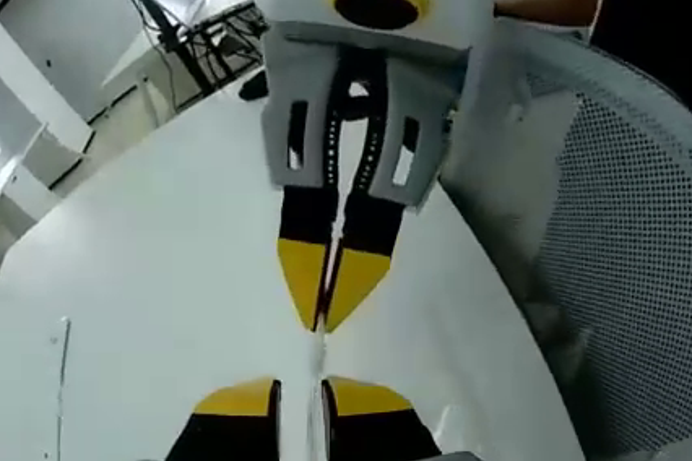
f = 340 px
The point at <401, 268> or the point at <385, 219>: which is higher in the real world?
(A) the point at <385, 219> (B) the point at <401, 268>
(A)

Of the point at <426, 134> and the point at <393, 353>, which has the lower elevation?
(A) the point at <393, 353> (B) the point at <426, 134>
(A)

